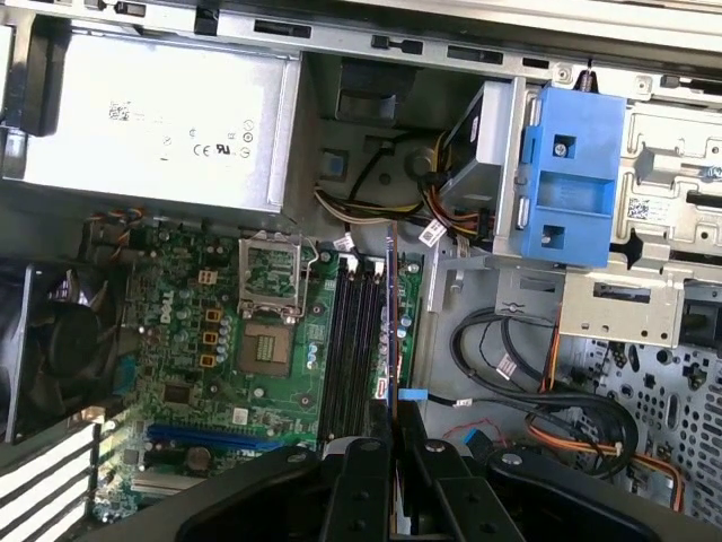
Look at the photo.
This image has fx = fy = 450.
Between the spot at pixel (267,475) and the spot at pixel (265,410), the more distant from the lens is the spot at pixel (265,410).
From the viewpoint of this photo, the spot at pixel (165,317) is 36.0 cm away.
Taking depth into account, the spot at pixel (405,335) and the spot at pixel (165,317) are 19.6 cm apart.
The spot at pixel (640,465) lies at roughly 29.0 cm from the camera.
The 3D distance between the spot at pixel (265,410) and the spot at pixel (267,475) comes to 28.3 cm.
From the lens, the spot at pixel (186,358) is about 36.1 cm away.
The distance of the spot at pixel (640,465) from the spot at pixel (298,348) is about 25.5 cm.
